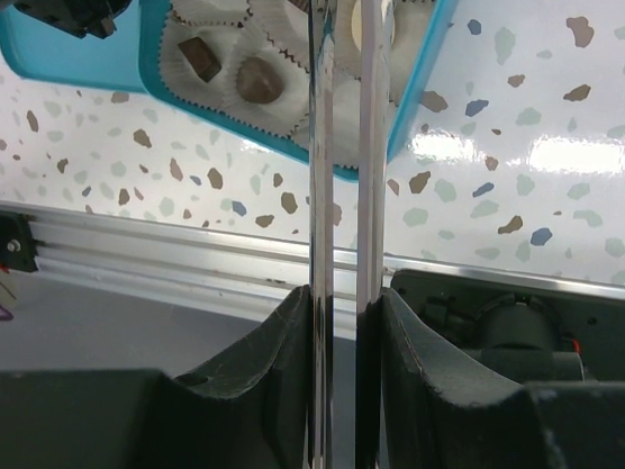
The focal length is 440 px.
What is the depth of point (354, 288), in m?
0.38
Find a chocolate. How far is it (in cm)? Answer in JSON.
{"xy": [204, 62], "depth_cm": 31.3}
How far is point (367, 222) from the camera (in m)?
0.13
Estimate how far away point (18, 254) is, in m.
0.49
